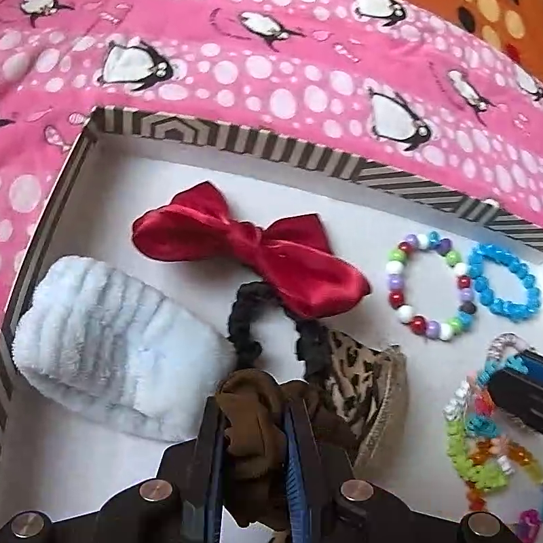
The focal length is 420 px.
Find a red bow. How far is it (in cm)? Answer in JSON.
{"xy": [292, 257], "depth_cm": 18.7}
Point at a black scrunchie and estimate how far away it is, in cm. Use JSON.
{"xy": [311, 349], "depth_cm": 18.7}
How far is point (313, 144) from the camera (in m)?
0.206
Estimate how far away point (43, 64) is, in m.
0.227
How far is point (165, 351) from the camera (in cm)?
14.9
